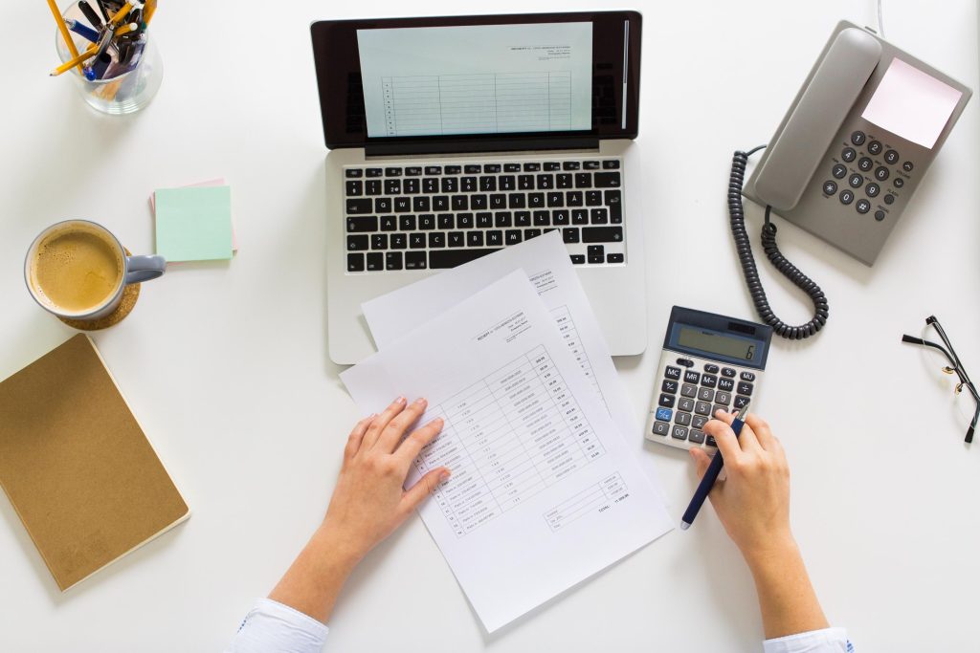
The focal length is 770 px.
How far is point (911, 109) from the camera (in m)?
0.87
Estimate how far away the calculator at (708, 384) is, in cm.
89.1
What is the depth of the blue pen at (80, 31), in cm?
85.0
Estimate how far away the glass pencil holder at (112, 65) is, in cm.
91.6
